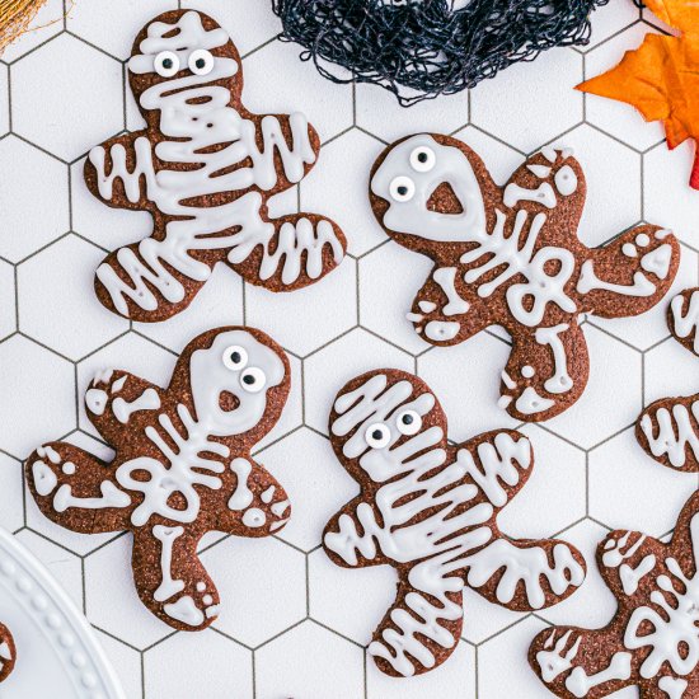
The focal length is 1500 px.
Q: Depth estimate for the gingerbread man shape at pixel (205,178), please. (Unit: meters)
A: about 0.471 meters
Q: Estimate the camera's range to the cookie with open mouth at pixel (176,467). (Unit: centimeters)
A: about 47.5 centimeters
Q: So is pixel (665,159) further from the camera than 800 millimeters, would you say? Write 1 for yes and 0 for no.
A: 0
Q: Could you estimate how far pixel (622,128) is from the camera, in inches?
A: about 19.0 inches
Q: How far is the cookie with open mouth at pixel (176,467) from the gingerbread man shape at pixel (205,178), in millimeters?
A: about 91 millimeters
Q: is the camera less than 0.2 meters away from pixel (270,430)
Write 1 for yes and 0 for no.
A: 0
